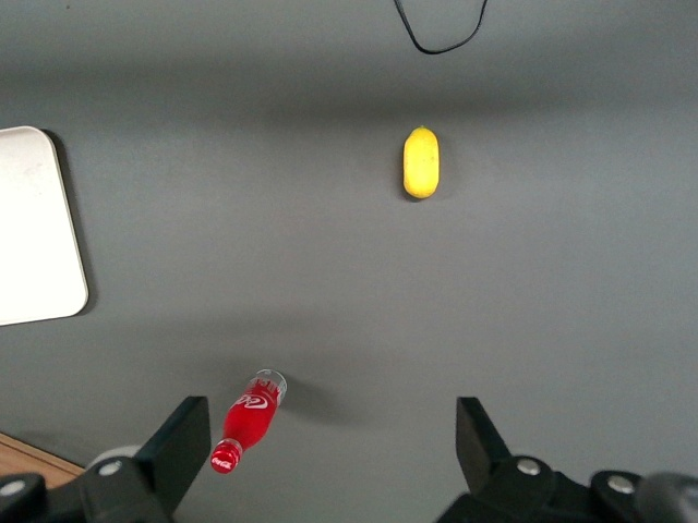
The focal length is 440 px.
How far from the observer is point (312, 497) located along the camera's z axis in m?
0.636

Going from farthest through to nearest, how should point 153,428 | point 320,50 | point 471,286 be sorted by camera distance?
point 153,428 > point 471,286 > point 320,50

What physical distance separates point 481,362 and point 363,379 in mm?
165

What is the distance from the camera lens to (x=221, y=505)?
2.111 feet

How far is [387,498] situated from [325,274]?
34.6cm

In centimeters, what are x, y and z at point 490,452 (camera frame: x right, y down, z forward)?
(3.4, 4.9, 10.9)

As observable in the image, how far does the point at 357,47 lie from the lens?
537mm

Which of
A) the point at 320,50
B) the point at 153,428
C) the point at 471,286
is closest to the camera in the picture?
the point at 320,50

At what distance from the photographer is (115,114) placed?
0.560 metres

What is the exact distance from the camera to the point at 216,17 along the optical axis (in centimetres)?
53.6

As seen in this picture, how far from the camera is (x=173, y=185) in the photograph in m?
0.571

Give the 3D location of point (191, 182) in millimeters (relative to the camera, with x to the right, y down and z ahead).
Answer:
(-216, -100, 570)

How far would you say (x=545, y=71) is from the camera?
1.763 feet

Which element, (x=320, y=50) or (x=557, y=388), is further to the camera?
(x=557, y=388)

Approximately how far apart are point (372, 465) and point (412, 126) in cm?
47.6

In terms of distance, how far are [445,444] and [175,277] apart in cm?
45.0

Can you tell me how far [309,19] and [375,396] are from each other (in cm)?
50.1

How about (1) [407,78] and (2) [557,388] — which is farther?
(2) [557,388]

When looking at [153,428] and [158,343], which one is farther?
[153,428]

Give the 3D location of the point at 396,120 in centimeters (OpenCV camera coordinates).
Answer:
(5.2, -17.6, 55.2)

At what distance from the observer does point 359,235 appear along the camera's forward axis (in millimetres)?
574

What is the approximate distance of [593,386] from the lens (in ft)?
1.975

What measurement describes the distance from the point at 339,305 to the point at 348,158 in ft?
0.645
